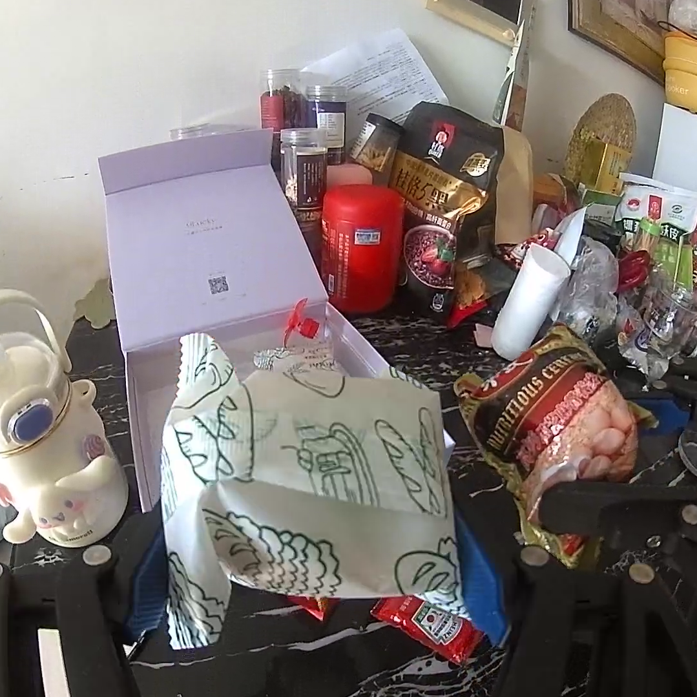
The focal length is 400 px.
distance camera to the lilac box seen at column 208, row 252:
41.5 cm
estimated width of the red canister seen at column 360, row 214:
9.7 cm
